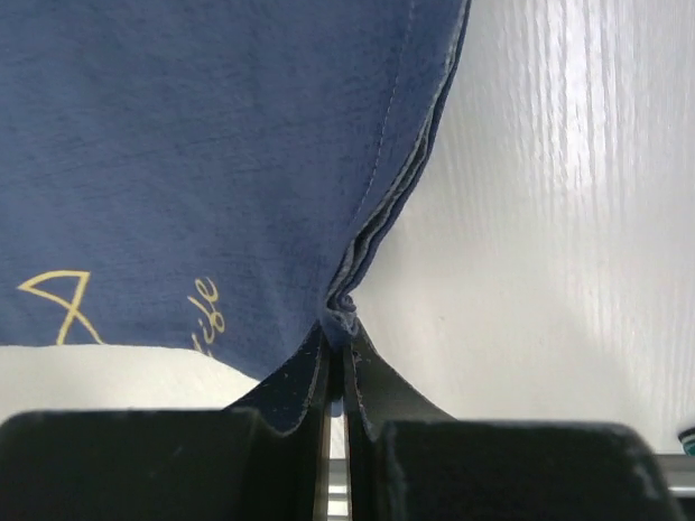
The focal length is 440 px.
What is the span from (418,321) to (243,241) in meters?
0.093

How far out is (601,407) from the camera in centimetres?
22.8

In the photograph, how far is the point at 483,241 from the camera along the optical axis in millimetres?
189

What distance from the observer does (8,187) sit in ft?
0.699

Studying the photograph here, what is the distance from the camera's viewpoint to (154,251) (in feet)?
0.723

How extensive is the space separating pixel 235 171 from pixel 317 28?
6.8cm

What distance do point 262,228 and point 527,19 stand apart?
0.130 metres

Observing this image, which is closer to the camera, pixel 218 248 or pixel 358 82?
pixel 358 82

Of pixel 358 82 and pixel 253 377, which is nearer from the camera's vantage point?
pixel 358 82

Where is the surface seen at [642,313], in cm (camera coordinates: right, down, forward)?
(13.2, 2.4, 19.3)

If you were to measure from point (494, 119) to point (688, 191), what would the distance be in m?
0.078

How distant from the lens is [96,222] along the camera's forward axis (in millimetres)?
217

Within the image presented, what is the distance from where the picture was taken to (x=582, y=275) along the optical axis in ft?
0.619

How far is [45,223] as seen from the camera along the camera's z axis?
8.74 inches

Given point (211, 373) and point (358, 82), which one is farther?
point (211, 373)

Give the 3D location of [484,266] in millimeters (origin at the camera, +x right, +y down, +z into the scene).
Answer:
(61, 2, 195)

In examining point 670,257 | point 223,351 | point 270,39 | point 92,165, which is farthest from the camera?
point 223,351

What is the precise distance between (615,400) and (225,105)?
23.6 cm

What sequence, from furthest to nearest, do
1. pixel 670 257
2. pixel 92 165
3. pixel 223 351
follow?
pixel 223 351 > pixel 92 165 > pixel 670 257

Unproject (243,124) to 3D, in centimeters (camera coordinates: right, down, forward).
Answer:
(-4.2, -5.5, 17.7)

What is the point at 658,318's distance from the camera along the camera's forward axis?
7.61 inches

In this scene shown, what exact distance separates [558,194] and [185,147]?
0.155 metres

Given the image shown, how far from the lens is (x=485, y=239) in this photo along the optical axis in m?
0.188
